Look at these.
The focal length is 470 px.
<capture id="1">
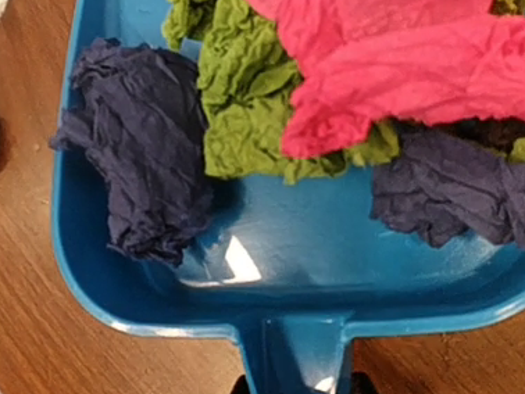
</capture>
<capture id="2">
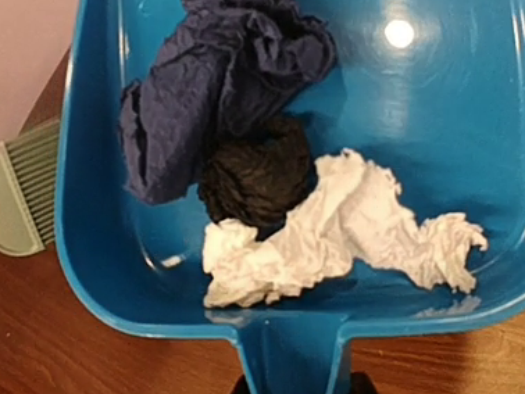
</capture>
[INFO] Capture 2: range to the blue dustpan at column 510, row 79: 9.4 cm
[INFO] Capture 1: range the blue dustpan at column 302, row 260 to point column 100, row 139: 5.2 cm
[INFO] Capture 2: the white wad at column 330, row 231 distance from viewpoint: 10.0 cm
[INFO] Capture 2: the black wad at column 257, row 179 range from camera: 10.2 cm
